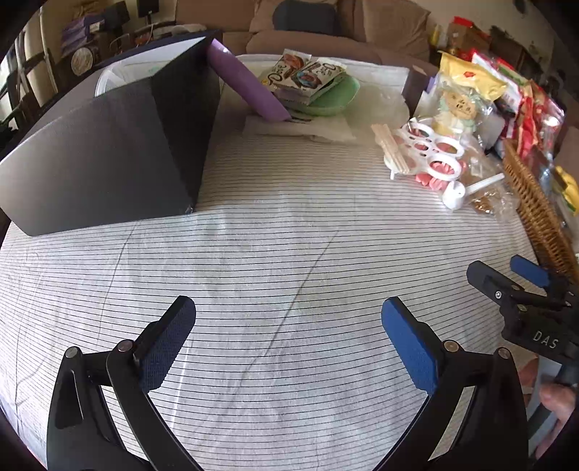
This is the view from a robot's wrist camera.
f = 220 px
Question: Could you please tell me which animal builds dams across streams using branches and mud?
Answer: The beaver.

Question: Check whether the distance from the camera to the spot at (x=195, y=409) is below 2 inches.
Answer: no

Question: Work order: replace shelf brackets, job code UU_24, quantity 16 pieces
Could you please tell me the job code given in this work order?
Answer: The job code is UU_24.

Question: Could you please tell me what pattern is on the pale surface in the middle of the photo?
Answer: It has thin, dark, roughly parallel lines running across it.

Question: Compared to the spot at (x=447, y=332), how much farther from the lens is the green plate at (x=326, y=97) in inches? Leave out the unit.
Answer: 4.2

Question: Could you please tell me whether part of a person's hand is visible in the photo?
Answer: Yes, at the right edge.

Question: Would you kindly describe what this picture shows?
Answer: Black gripper fingers with bluish pads reach over a pale lined tabletop, with a large dark box on the left, assorted packets and small items towards the back and right, and a brown sofa behind.

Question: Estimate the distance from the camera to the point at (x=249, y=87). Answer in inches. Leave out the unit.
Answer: 6.9

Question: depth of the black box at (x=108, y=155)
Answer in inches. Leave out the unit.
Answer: 4.2

